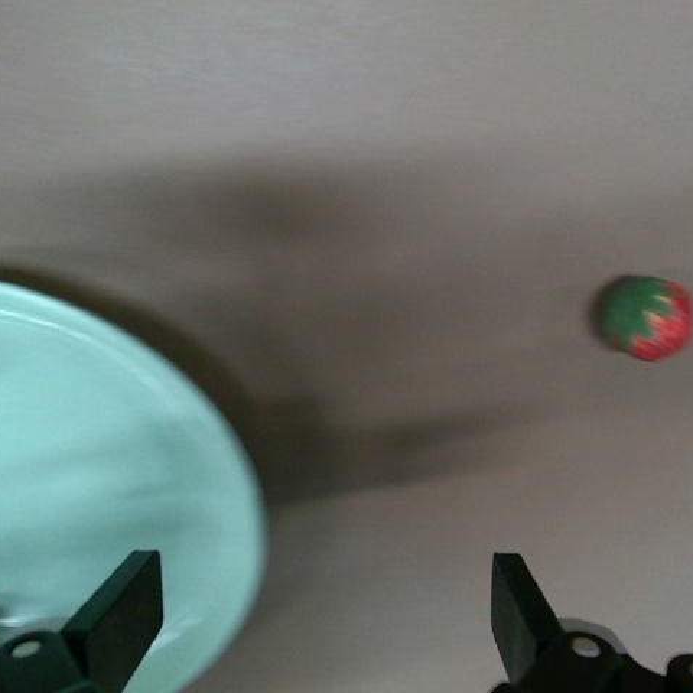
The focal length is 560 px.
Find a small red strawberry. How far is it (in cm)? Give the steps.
Position in the image: (648, 316)
Edge pixels: (632, 356), (654, 278)
Apparent size = √((654 - 632)² + (356 - 278)²) = 81 px
Real size ≈ 3.1 cm
Distance from the camera = focal length · real size / apparent size = 560 · 3.1 / 81 = 21.4 cm
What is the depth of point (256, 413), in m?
0.217
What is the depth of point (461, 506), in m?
0.250
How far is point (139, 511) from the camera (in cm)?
21.9
